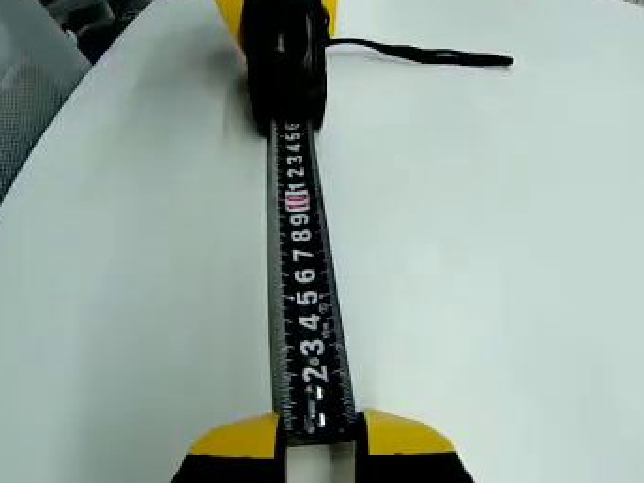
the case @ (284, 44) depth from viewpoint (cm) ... 19
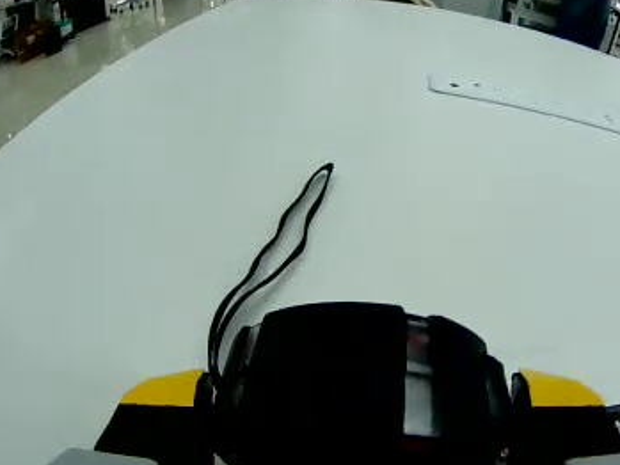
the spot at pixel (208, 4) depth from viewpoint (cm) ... 383
